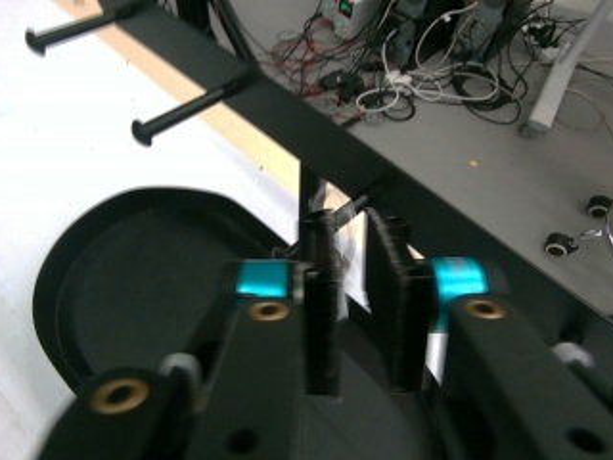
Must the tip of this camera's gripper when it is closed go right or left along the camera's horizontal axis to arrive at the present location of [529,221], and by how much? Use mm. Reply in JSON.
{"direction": "right", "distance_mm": 678}

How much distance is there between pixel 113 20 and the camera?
6.76 inches

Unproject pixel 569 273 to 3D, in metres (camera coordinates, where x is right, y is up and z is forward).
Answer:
(0.757, -0.124, 1.189)

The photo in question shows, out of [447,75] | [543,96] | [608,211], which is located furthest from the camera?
[447,75]

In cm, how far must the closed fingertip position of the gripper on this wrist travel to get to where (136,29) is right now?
13.7

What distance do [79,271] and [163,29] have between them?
207 millimetres

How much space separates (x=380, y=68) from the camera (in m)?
1.567

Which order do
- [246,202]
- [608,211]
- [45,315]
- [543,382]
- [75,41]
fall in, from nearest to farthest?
[543,382], [45,315], [246,202], [75,41], [608,211]

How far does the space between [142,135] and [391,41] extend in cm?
159.9

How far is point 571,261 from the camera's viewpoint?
1.210 m

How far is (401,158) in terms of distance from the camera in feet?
4.511

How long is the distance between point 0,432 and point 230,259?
17.4cm

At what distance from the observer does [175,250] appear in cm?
31.9

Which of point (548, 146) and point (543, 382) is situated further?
point (548, 146)

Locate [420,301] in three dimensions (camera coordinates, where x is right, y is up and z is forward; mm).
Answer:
(22, -14, 79)

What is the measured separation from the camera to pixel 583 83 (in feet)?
5.400

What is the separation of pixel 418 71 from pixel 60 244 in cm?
154.9

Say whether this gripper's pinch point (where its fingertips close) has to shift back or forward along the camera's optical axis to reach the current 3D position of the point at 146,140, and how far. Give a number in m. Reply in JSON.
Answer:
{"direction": "forward", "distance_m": 0.019}

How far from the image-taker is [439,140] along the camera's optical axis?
4.672 feet

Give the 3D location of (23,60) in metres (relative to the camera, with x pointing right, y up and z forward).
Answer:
(-0.290, 0.174, 0.423)

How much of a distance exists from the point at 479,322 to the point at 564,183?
1546 mm

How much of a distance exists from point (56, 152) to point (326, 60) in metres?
1.388

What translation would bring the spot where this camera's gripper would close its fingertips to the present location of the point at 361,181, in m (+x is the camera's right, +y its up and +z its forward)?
(0.009, 0.022, 0.022)

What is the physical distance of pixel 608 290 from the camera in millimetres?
1167

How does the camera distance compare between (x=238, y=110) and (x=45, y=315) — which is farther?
(x=45, y=315)

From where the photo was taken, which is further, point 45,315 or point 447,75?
point 447,75

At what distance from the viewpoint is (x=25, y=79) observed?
1.341 ft
